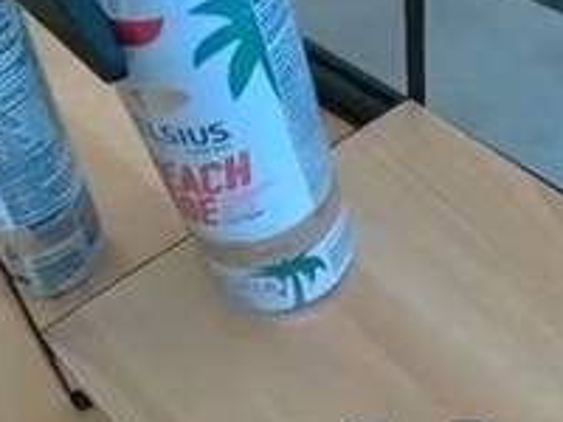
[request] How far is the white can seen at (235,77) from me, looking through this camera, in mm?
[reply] 257 millimeters
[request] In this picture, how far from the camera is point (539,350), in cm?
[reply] 32.2 centimeters
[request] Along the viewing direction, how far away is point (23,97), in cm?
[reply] 36.3 centimeters
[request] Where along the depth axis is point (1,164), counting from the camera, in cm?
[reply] 37.3 centimeters
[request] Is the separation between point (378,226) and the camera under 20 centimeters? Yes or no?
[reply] no
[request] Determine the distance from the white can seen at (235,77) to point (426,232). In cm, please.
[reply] 14.1 centimeters
